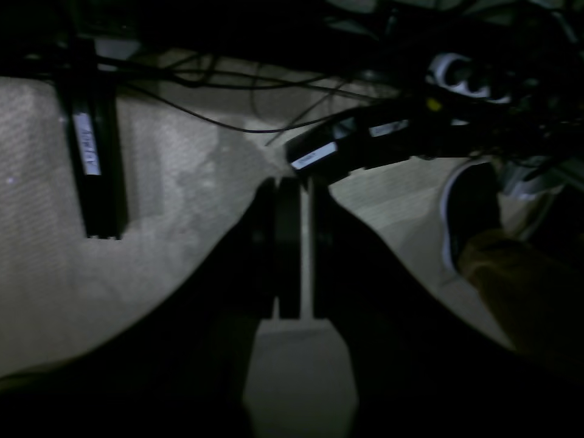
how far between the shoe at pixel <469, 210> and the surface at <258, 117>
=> ~45.5 centimetres
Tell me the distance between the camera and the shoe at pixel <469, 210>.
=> ~65.3 centimetres
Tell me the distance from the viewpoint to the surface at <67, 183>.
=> ~57.8 centimetres
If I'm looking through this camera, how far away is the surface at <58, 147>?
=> ~54.4 centimetres
